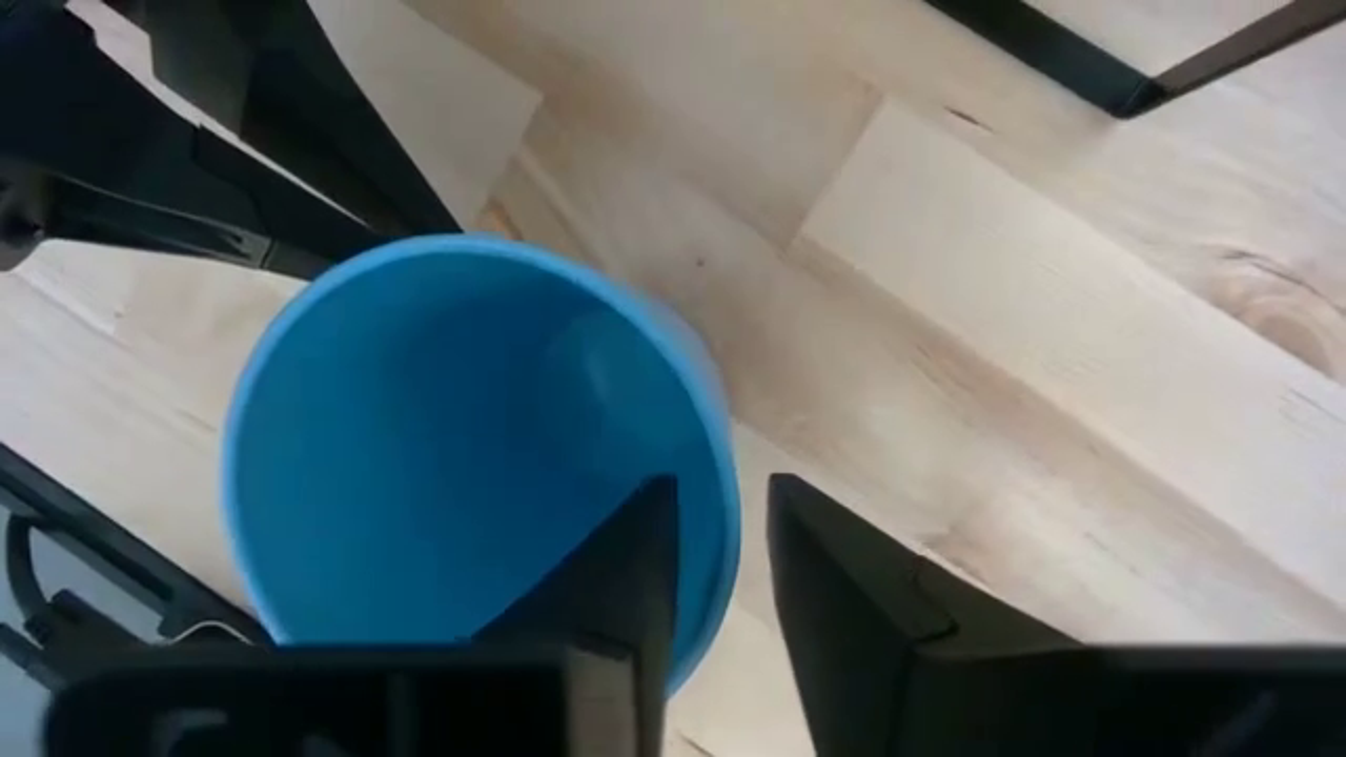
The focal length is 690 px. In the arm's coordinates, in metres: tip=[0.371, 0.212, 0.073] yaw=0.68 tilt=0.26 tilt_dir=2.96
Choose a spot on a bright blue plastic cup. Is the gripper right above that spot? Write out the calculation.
Bright blue plastic cup: pixel (474, 387)
Going straight down, the gripper lands at: (735, 500)
Gap right in the image ≈ -0.059 m
Gap up in the image ≈ 0.012 m
Image right, in the arm's axes = (cos(yaw), sin(yaw)) = (cos(0.68), sin(0.68)) = (0.778, 0.629)
Image up, in the arm's axes = (-sin(yaw), cos(yaw)) = (-0.629, 0.778)
Move = gap right · image right + gap up · image up = -0.059 · (0.778, 0.629) + 0.012 · (-0.629, 0.778) = (-0.053, -0.028) m
Goal = tip + move = (0.371, 0.212) + (-0.053, -0.028) = (0.318, 0.184) m
Distance to move = √((-0.053)² + (-0.028)²) = 0.060 m
Lined up (within 0.02 m)? 0.060 ≥ 0.02, so no
